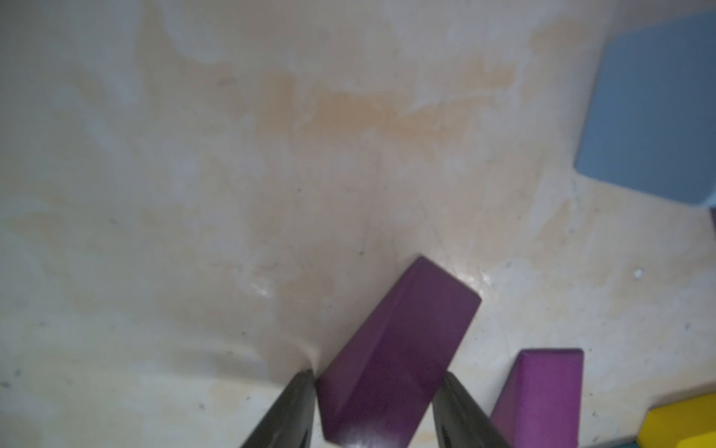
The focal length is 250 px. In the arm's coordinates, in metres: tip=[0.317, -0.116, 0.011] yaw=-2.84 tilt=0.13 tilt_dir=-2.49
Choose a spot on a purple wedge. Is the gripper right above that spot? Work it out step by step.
Purple wedge: pixel (391, 349)
Spot straight below the gripper: (367, 379)
Error right in the image ≈ 0.006 m
Error up in the image ≈ 0.025 m
Image right, in the arm's axes = (cos(yaw), sin(yaw)) = (cos(-2.84), sin(-2.84)) = (-0.955, -0.297)
Image up, in the arm's axes = (-sin(yaw), cos(yaw)) = (0.297, -0.955)
Move = error right · image right + error up · image up = 0.006 · (-0.955, -0.297) + 0.025 · (0.297, -0.955) = (0.002, -0.026) m
Target = tip + move = (0.317, -0.116) + (0.002, -0.026) = (0.319, -0.142) m
Length of the move = √(0.002² + (-0.026)²) = 0.026 m
Lined up (within 0.02 m)? 0.026 ≥ 0.02, so no
